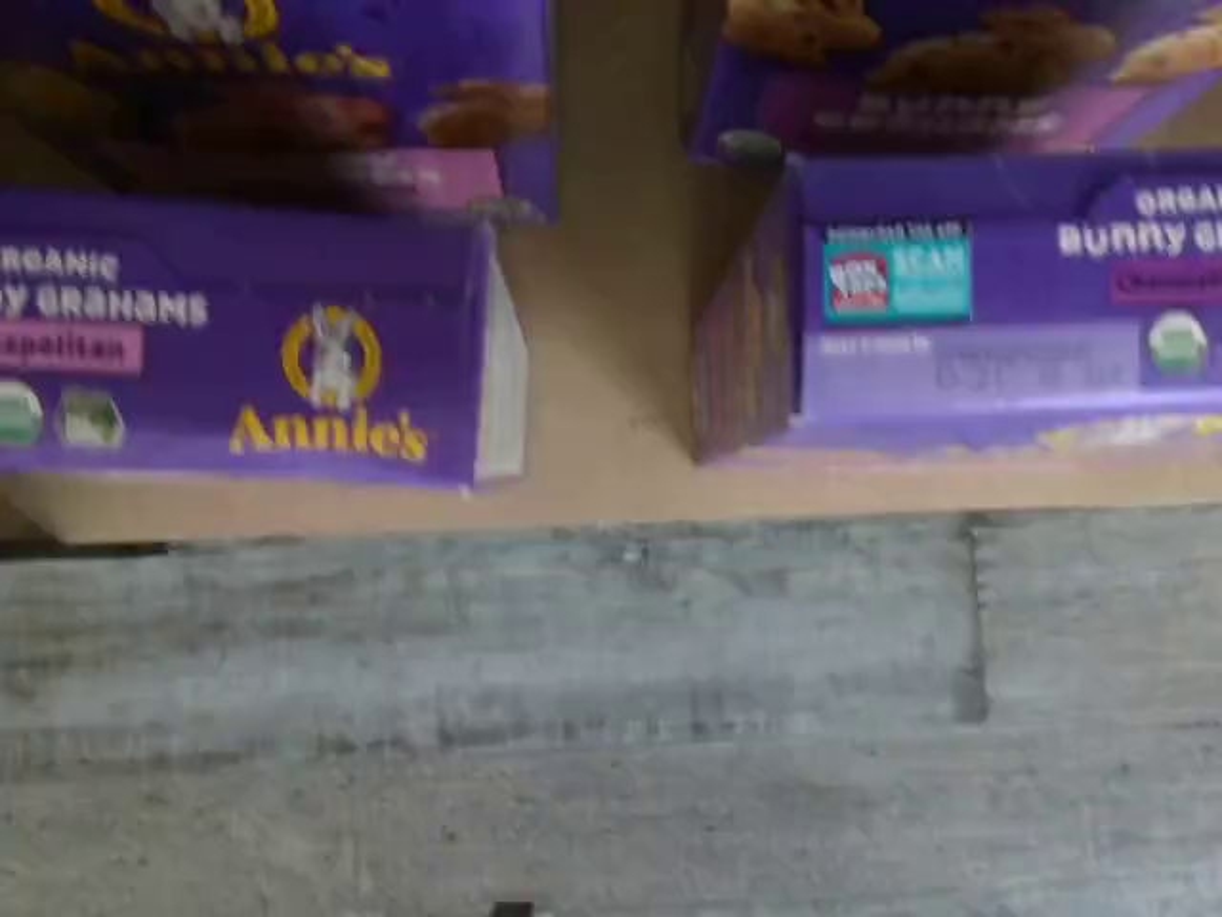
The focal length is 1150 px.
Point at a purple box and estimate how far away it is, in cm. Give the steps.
Position in the image: (210, 339)
Opposite edges: (256, 474), (266, 210)
Span in the image = sqrt((266 - 256)^2 + (474 - 210)^2) = 264 px
Physical span: about 4.3 cm
Distance = focal length * physical span / span in the image = 1150 * 4.3 / 264 = 18.7 cm
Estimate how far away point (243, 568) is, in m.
0.457
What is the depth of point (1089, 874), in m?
0.456
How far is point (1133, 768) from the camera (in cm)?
45.9
